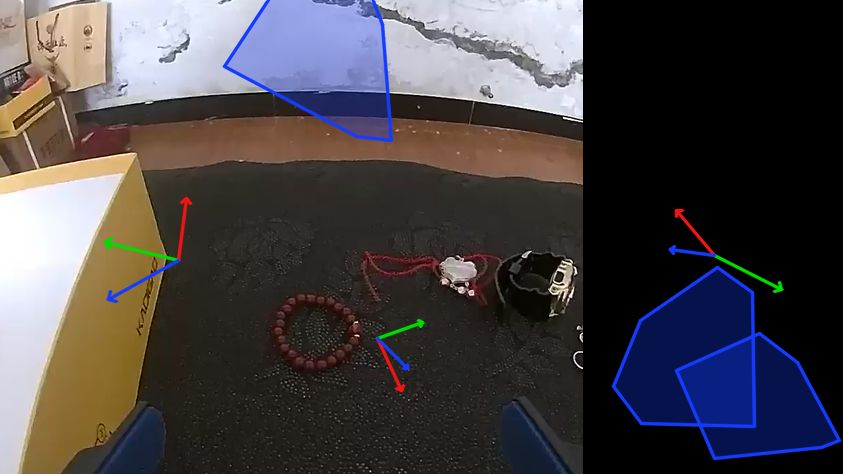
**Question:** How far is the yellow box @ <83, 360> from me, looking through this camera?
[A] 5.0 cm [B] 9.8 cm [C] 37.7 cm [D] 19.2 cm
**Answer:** [D] 19.2 cm

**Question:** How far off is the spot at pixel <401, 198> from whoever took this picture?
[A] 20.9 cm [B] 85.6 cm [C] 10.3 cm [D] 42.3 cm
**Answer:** [D] 42.3 cm

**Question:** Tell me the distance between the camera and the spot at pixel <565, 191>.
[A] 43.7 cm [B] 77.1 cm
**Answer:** [A] 43.7 cm

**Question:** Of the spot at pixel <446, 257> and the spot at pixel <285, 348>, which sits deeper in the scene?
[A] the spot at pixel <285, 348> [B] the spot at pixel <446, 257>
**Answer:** [B] the spot at pixel <446, 257>

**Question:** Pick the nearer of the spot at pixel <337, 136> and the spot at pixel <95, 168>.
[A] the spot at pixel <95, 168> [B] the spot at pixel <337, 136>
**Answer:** [A] the spot at pixel <95, 168>

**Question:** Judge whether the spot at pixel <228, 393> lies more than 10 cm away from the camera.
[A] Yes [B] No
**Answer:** [A] Yes

